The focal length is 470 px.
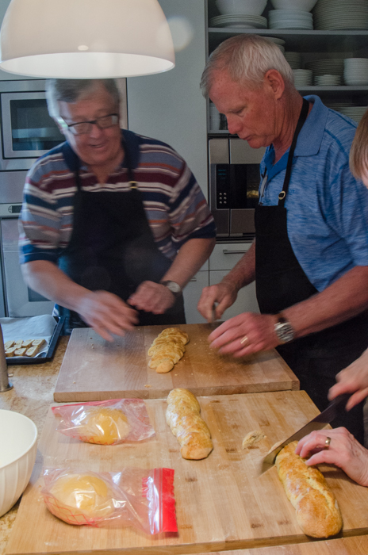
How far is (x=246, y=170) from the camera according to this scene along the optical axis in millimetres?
3062

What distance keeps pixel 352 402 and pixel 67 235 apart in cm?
121

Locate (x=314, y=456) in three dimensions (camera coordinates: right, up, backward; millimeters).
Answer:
(233, -319, -846)

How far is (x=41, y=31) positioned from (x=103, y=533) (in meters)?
0.88

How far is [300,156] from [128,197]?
0.72 metres

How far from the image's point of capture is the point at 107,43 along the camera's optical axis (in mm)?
895

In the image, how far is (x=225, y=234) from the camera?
10.2ft

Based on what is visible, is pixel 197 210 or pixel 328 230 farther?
pixel 197 210

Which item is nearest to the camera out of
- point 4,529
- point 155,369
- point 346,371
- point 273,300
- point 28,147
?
point 4,529

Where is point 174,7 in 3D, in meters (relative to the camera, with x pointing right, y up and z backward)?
(-0.06, 1.63, -2.86)

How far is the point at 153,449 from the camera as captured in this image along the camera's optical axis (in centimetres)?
95

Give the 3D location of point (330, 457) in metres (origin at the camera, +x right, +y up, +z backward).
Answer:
(0.26, -0.32, -0.84)

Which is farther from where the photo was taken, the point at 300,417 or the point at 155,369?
the point at 155,369

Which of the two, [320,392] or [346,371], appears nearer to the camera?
[346,371]

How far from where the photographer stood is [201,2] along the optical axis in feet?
9.39

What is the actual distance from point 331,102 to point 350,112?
0.37 m

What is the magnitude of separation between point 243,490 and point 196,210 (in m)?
1.15

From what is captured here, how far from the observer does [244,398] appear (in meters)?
1.14

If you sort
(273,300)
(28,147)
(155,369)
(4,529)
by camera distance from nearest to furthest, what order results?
1. (4,529)
2. (155,369)
3. (273,300)
4. (28,147)

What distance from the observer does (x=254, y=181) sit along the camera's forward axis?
308 cm

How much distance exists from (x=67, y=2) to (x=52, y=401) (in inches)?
33.9

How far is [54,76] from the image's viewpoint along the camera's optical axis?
1.13 meters

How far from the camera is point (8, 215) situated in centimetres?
298
